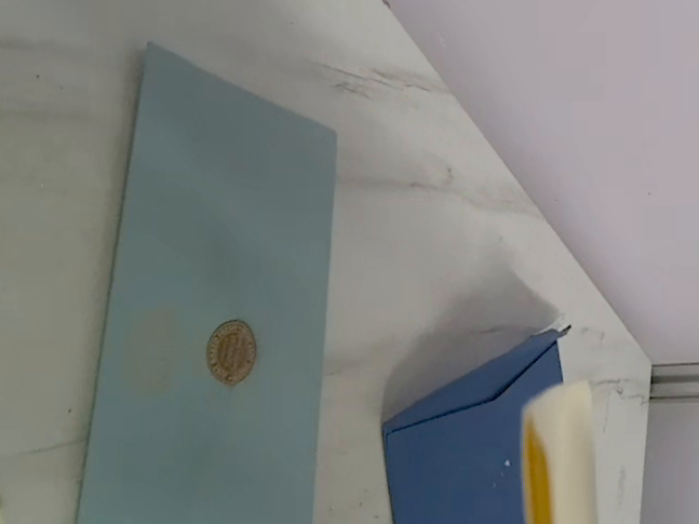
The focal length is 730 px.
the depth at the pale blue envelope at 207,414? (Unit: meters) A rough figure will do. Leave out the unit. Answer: 0.33
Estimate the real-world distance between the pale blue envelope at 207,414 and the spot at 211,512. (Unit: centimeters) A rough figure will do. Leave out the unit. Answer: 4
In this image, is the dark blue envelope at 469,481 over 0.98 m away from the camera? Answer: Nope
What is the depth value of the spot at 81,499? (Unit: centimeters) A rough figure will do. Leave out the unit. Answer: 29
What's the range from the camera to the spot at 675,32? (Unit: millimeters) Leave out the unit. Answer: 407
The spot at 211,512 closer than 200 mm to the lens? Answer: Nope
